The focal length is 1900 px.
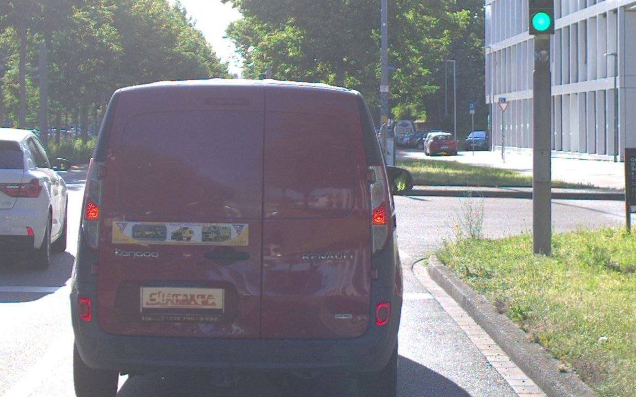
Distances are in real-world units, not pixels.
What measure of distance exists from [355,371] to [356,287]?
0.42 metres

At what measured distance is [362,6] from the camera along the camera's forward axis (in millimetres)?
62692

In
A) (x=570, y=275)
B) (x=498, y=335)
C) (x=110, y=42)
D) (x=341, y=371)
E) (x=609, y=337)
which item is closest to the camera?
(x=341, y=371)

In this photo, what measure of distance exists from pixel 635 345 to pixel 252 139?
3.69 m

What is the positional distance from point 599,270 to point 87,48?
51.3 m

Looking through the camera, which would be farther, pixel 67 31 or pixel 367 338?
pixel 67 31

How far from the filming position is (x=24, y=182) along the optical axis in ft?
60.3

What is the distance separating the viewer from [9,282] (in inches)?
696

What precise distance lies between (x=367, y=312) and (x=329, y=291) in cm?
22

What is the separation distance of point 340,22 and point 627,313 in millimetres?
48623

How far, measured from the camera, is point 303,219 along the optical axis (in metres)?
9.52

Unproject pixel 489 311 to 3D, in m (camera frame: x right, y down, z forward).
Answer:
(1.35, 0.88, 15.06)

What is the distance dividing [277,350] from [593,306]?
18.2 feet

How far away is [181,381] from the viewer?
9.53 meters

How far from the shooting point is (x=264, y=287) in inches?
374

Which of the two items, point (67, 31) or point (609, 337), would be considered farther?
point (67, 31)

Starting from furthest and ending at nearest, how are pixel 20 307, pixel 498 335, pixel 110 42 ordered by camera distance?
1. pixel 110 42
2. pixel 20 307
3. pixel 498 335

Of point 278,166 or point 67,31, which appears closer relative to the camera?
point 278,166

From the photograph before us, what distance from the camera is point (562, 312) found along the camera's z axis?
554 inches

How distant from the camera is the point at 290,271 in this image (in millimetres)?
9529

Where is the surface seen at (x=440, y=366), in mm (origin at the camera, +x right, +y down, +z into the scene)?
(801, 1094, 12479)

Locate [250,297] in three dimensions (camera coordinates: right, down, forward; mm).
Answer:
(-336, 488, 9471)

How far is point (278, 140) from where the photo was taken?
9.56 m
